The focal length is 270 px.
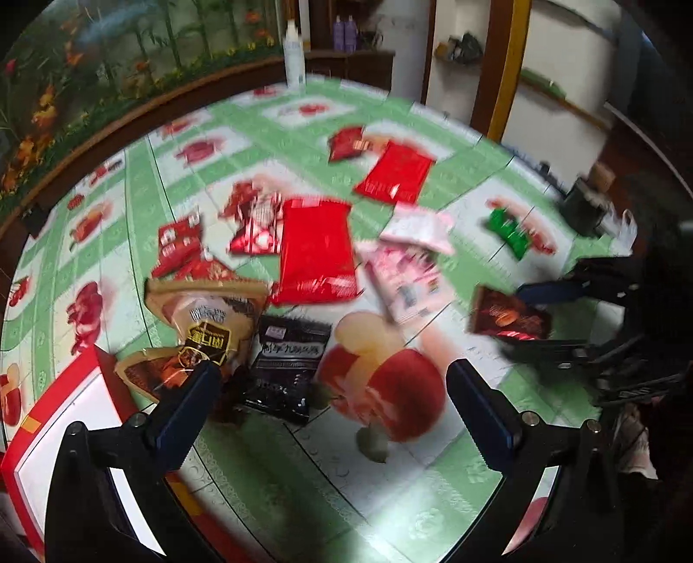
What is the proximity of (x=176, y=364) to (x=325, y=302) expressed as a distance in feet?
0.346

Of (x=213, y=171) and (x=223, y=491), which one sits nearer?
(x=223, y=491)

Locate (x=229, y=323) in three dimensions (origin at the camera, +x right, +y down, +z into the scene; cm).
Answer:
(-6.0, 2.3, 14.4)

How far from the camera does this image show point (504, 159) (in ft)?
0.988

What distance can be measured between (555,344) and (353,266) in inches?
5.77

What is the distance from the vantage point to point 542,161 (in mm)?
883

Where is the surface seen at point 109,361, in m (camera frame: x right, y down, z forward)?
(-0.170, 0.059, 0.143)

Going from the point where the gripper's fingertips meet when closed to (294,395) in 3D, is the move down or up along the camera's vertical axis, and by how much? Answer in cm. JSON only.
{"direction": "down", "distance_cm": 2.8}

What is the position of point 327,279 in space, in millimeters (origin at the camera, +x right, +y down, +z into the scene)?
(-4, -3, 177)

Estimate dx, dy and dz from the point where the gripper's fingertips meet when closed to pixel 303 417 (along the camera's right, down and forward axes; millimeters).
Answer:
(-17, 41, 6)

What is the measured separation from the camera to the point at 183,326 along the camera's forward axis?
0.453 ft

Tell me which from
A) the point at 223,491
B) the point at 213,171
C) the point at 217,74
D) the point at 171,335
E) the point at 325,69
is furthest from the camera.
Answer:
the point at 325,69

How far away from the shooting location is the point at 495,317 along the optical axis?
0.166m

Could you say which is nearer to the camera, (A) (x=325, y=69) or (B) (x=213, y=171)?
(B) (x=213, y=171)

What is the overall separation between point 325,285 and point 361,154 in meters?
0.203

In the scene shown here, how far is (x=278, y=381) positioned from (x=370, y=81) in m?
1.661

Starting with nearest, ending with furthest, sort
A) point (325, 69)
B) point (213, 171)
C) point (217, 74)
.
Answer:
1. point (213, 171)
2. point (217, 74)
3. point (325, 69)

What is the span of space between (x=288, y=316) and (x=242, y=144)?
0.929ft

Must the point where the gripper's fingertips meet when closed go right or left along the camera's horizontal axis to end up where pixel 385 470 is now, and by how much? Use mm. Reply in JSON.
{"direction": "right", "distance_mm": 30}

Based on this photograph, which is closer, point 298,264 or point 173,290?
point 173,290

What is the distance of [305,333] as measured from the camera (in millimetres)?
160

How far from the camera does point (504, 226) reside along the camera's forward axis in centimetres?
20.3

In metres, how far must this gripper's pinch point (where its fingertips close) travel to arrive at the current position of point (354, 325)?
0.046

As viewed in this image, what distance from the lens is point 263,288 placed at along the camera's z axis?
0.167 metres

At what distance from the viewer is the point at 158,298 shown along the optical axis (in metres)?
0.142

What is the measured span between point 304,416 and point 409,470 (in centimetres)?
7.0

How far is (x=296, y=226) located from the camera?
206 mm
